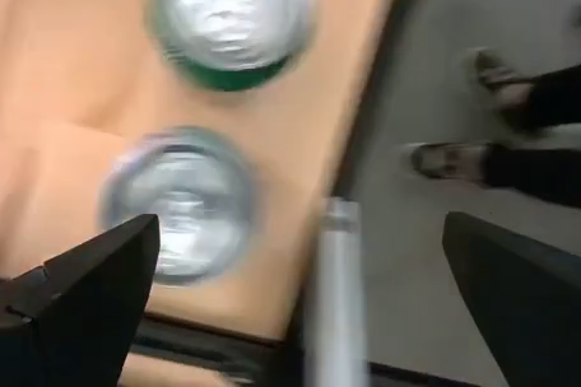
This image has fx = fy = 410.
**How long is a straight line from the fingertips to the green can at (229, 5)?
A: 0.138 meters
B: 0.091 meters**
B: 0.091 meters

